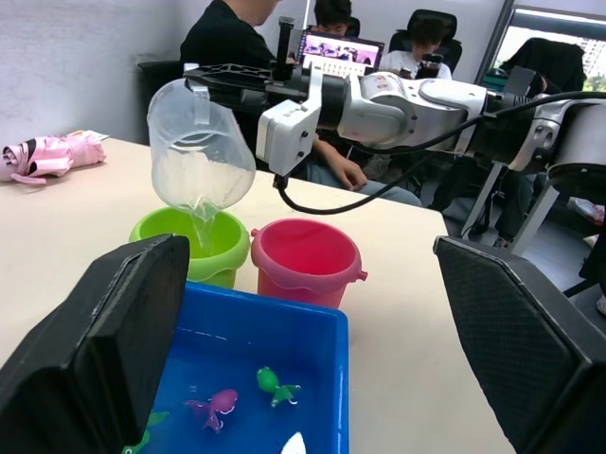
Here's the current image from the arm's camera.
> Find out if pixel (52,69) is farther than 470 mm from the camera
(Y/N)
Y
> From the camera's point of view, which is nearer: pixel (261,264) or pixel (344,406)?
pixel (344,406)
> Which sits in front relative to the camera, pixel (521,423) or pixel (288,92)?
pixel (521,423)
